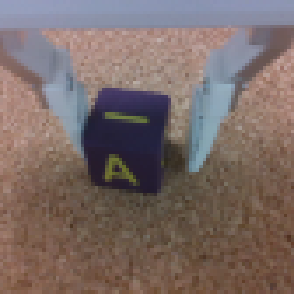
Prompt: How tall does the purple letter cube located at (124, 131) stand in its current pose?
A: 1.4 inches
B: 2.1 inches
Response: A

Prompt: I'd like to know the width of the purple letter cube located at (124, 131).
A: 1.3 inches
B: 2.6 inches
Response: A

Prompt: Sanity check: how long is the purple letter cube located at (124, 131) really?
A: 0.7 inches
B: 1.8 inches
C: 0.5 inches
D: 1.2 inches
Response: B

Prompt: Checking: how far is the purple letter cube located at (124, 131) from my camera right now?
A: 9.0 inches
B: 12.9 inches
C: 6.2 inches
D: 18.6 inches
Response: C

